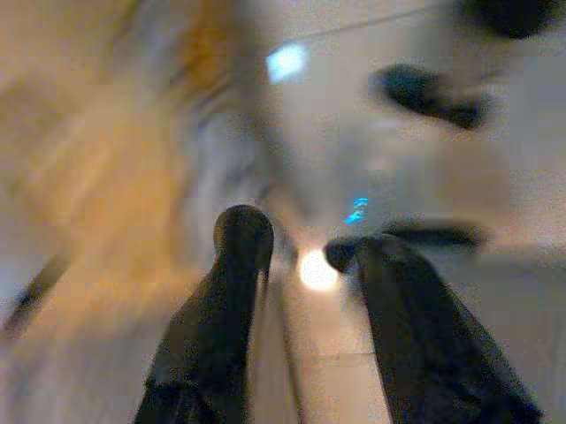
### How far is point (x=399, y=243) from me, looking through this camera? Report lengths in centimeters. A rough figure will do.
8 cm

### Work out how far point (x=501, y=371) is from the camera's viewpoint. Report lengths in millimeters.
60 mm

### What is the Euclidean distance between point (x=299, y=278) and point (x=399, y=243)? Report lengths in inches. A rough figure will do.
23 in

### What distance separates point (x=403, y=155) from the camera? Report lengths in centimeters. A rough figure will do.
63 cm

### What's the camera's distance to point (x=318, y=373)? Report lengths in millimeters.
666 mm

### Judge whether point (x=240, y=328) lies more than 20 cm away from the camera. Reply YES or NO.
NO

